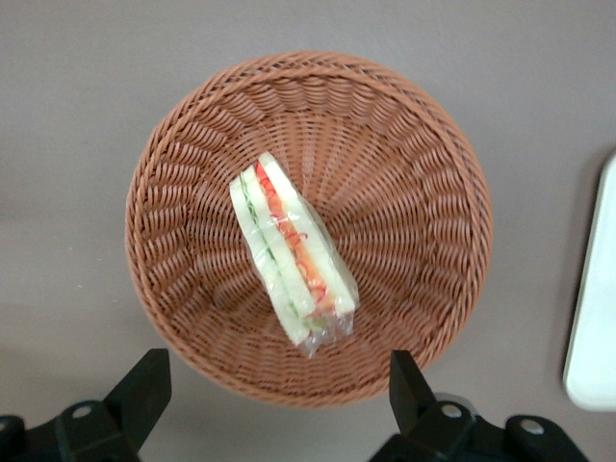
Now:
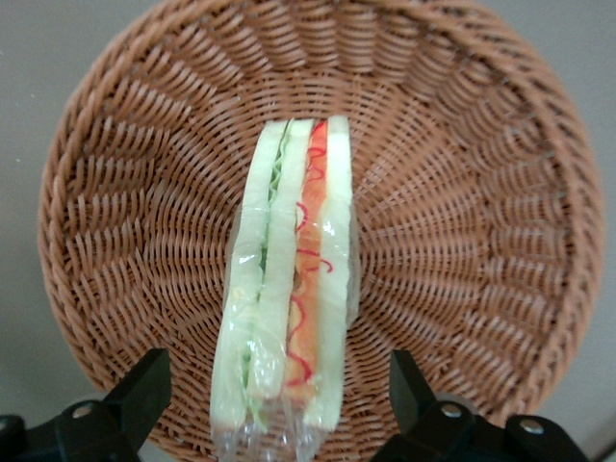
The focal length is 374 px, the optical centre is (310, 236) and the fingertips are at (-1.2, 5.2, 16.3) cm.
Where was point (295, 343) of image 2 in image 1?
[310, 281]
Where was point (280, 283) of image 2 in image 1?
[286, 259]
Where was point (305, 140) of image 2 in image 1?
[255, 178]
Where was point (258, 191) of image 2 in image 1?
[247, 223]
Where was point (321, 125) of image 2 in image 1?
[258, 164]
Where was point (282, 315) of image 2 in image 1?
[296, 273]
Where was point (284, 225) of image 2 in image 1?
[271, 230]
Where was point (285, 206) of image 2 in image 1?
[265, 220]
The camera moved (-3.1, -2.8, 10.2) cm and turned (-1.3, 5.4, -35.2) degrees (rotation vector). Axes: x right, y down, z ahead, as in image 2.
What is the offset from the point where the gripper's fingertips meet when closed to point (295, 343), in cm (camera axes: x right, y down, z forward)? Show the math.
In image 1: (310, 281)
Lens distortion: small
Corrected for the turn = (310, 281) rotated by (1.3, -5.4, 35.2) degrees = (253, 254)
Parallax in y = 254 - 343 = -89 px
Pixels from centre = 254 - 236 = 18 px
Depth = (focal length * move down - pixels from centre * move ahead) / parallax = (374 * (-2.8) - 18 * 10.2) / (-89) = (-1047.2 - 183.6) / (-89) = -1230.8 / (-89) = 13.8 cm
Right of the camera = (x - centre x) * depth / focal length = (295 - 310) * 13.8 / 374 = -0.6 cm
Down from the camera = (y - centre y) * depth / focal length = (343 - 236) * 13.8 / 374 = 3.9 cm
Offset = (right, down, depth) - fingertips = (-0.6, 3.9, 13.8) - (-1.2, 5.2, 16.3) = (0.6, -1.3, -2.5) cm
If I closed now, would that point be between the fingertips? maybe
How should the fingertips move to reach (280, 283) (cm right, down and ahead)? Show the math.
In image 1: (286, 259)
Lens distortion: small
Corrected for the turn = (286, 259) rotated by (1.3, -5.4, 35.2) degrees = (246, 222)
Parallax in y = 222 - 283 = -61 px
Pixels from centre = 222 - 236 = -14 px
Depth = (focal length * move down - pixels from centre * move ahead) / parallax = (374 * (-2.8) - (-14) * 10.2) / (-61) = (-1047.2 - (-142.8)) / (-61) = -904.4 / (-61) = 14.8 cm
Right of the camera = (x - centre x) * depth / focal length = (280 - 310) * 14.8 / 374 = -1.2 cm
Down from the camera = (y - centre y) * depth / focal length = (283 - 236) * 14.8 / 374 = 1.9 cm
Offset = (right, down, depth) - fingertips = (-1.2, 1.9, 14.8) - (-1.2, 5.2, 16.3) = (0.0, -3.3, -1.5) cm
If I closed now, would that point be between the fingertips? no
